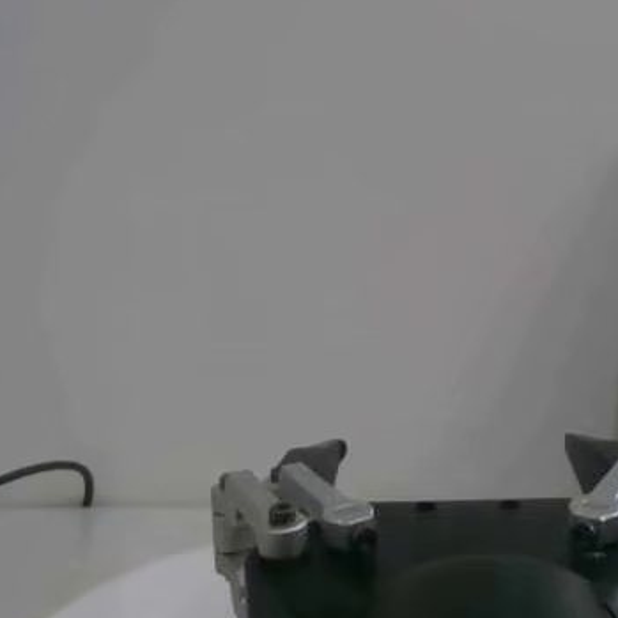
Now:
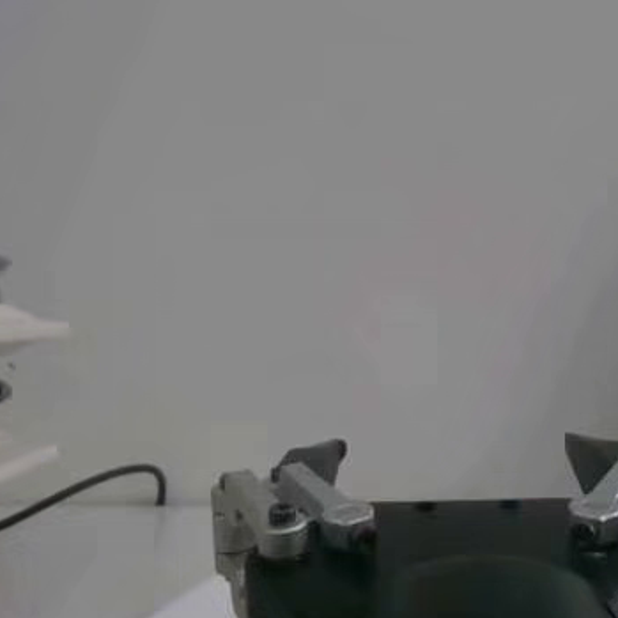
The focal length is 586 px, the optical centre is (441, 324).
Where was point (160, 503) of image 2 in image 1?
[85, 504]
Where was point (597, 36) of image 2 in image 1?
[544, 43]
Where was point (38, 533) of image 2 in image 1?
out of view
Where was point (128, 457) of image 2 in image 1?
[49, 454]
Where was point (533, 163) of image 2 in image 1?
[480, 163]
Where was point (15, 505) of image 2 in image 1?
out of view
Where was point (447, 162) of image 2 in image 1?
[394, 158]
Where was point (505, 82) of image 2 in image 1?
[453, 82]
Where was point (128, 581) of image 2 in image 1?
[42, 581]
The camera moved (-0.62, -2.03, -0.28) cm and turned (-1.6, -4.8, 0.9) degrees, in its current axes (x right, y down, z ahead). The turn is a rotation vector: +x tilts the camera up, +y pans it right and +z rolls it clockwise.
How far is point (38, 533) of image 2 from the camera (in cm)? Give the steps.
Match in image 1: out of view, so can't triangulate
Estimated depth ≈ 48.4 cm
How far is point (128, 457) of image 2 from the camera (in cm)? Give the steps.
Match in image 1: (49, 454)
Lens distortion: small
Corrected for the turn = (49, 454) rotated by (1.6, 4.8, -0.9) degrees = (120, 436)
Shift in y = 436 - 457 = -21 px
Pixels from centre = 436 - 324 = 112 px
Depth = (focal length * move down - pixels from centre * move ahead) / shift = (586 * (-2.03) - 112 * (-0.28)) / (-21) = (-1189.58 - (-31.36)) / (-21) = -1158.22 / (-21) = 55.2 cm
